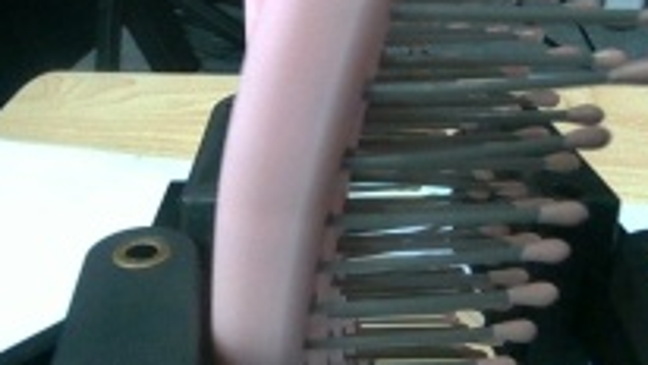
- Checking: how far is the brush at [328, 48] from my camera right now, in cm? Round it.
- It's roughly 5 centimeters from the lens.
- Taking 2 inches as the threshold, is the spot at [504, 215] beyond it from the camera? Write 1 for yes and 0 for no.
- 1
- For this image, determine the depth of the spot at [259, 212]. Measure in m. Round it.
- About 0.06 meters.
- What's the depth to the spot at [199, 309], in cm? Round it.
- The depth is 7 centimeters.
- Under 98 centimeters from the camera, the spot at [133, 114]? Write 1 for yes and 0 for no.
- 1
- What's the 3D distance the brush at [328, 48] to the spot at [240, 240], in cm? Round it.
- Just about 2 centimeters.
